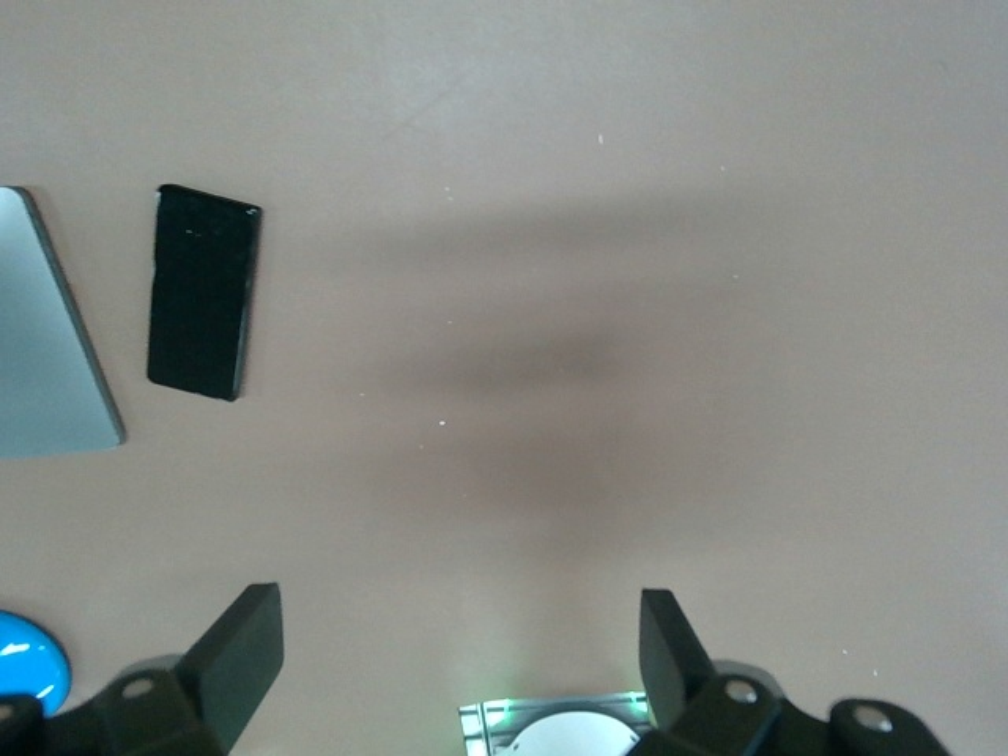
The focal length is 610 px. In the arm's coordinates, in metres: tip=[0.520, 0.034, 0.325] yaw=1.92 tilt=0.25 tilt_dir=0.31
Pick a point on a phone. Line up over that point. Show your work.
Phone: pixel (208, 235)
Going straight down, the gripper lands at: (493, 303)
Offset right in the picture ≈ -0.204 m
Offset up in the picture ≈ 0.055 m
Picture right, in the arm's axes = (cos(yaw), sin(yaw)) = (cos(1.92), sin(1.92)) = (-0.342, 0.940)
Picture up, in the arm's axes = (-sin(yaw), cos(yaw)) = (-0.940, -0.342)
Move = offset right * picture right + offset up * picture up = -0.204 * (-0.342, 0.940) + 0.055 * (-0.940, -0.342) = (0.018, -0.211) m
New position = tip + move = (0.520, 0.034) + (0.018, -0.211) = (0.538, -0.177) m
Length of the move = sqrt(0.018^2 + (-0.211)^2) = 0.212 m
Already lined up (within 0.02 m)? 0.212 >= 0.02, so no
